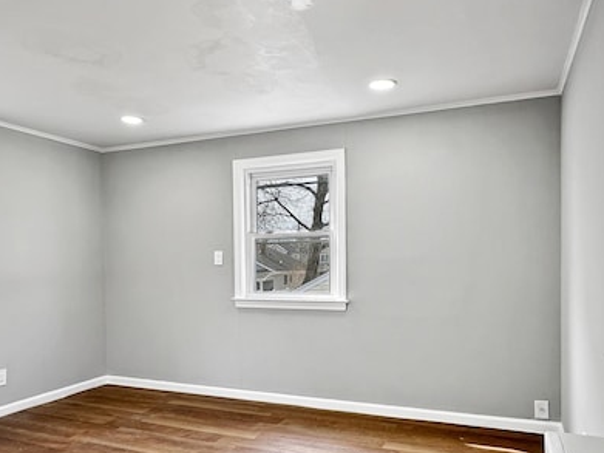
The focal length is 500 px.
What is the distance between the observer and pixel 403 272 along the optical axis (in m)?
3.88

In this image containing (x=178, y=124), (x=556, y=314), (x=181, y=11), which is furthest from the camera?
(x=178, y=124)

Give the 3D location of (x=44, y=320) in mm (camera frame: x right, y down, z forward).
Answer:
(-2284, 838, 4282)

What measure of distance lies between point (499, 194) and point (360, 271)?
1149 millimetres

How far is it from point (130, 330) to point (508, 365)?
341 centimetres

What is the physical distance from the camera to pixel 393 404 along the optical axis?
12.6 ft

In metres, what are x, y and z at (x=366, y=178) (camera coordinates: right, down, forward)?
(0.50, -0.36, 4.02)

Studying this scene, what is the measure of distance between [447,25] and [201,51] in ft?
4.15

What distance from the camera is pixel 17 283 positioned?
4.07 metres

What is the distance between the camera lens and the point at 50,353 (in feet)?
14.2

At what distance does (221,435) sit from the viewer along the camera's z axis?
3429mm

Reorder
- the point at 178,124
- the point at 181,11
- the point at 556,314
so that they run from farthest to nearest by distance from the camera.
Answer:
the point at 178,124
the point at 556,314
the point at 181,11

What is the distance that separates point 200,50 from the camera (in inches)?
110

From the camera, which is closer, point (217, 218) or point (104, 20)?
point (104, 20)

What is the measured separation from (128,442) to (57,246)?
6.71 feet

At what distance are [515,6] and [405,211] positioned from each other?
1.73m

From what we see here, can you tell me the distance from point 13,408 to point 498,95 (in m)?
4.45

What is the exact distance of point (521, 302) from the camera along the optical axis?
3584mm

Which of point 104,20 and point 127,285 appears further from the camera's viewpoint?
point 127,285

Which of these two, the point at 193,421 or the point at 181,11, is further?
the point at 193,421

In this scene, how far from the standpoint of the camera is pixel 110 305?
16.2ft

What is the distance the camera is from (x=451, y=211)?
12.4 ft

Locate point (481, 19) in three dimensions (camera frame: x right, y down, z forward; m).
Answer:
(0.84, -0.97, 2.53)
